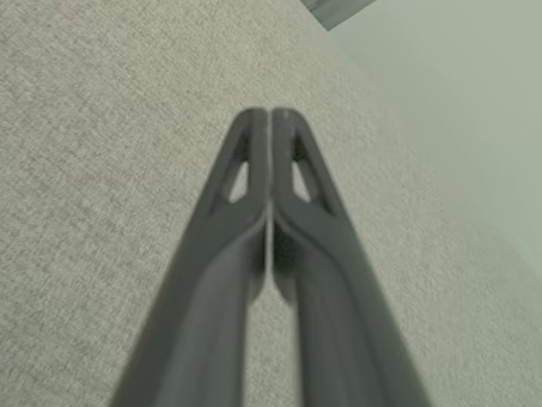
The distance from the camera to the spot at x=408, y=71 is 0.819 m.
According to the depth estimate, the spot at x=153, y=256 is 0.214 m from the camera.
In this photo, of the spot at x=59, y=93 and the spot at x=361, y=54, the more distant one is the spot at x=361, y=54.
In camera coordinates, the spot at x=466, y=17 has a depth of 0.749 m.
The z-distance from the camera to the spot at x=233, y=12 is 0.325 m.
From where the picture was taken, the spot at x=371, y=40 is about 0.792 m away.
